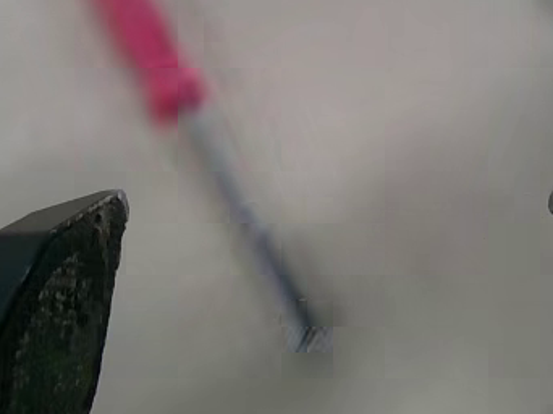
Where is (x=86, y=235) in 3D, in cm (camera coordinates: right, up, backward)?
(-2.5, -0.4, -8.5)

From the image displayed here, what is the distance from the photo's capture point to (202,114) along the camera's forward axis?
19.6 cm

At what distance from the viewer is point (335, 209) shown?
176 mm

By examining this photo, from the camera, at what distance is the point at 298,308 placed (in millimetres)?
158

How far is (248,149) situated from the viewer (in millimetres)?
188

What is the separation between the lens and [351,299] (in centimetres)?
16.0

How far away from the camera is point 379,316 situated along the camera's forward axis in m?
0.157

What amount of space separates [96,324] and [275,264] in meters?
0.079

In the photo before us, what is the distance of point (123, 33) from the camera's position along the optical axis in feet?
0.699

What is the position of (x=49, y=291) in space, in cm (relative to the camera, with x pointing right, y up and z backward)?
(-2.5, -0.9, -7.3)

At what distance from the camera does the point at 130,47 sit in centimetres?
21.0

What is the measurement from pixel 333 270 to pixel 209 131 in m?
0.059

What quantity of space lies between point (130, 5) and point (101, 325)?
0.510 ft

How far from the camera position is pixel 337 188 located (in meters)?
0.181

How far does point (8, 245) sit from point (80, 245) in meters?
0.012

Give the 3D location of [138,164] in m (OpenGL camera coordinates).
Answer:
(-0.039, 0.012, -0.184)
